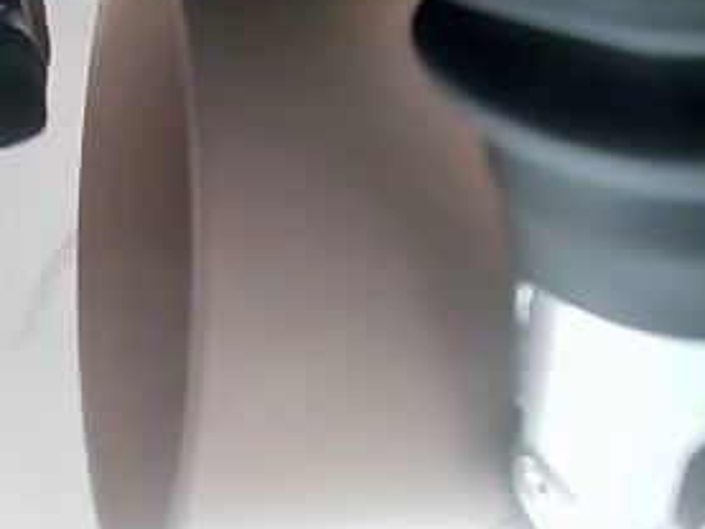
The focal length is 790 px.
Given the point at [657, 278] and the point at [439, 459], the farther one from the lens is the point at [439, 459].
Measured in 3D, the distance from the point at [439, 459] to the point at [97, 260] is 8.7 cm.
The distance of the point at [657, 278] from the point at [591, 484] is about 3.1 cm.
The point at [693, 459] is at a depth of 8.6 cm.
